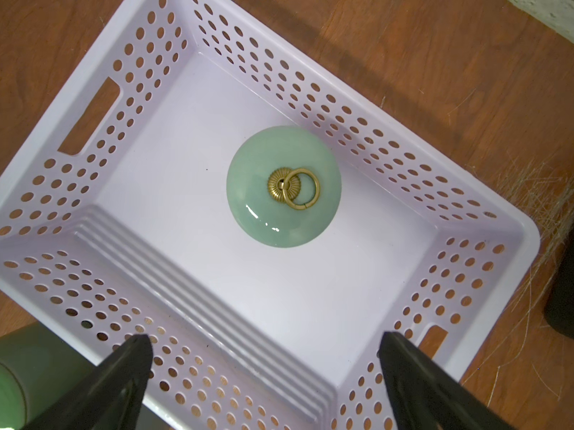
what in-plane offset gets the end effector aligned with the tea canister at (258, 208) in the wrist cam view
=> Left 0.7 cm and up 1.8 cm.
